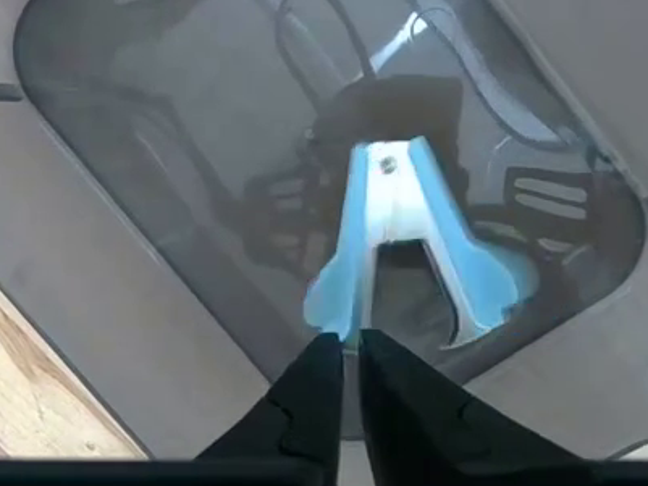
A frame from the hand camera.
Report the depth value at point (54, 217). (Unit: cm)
approximately 17.2 cm
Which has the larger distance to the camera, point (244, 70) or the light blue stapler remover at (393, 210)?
point (244, 70)
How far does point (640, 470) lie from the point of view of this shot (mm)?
approximately 35 mm
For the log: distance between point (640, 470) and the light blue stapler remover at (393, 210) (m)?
approximately 0.088 m
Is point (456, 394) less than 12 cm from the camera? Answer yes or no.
yes
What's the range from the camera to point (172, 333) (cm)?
approximately 17.4 cm
